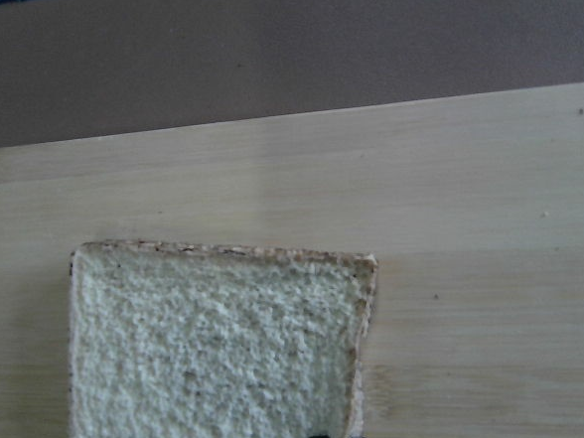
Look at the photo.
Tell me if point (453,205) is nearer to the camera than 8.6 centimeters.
no
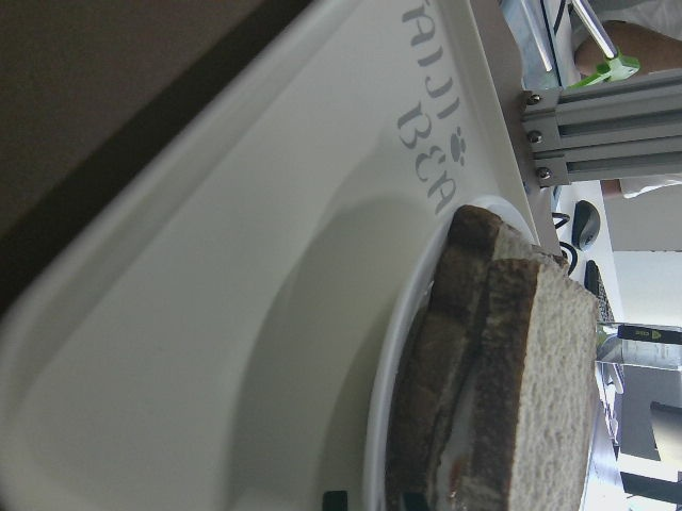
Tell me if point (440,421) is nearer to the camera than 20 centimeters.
yes
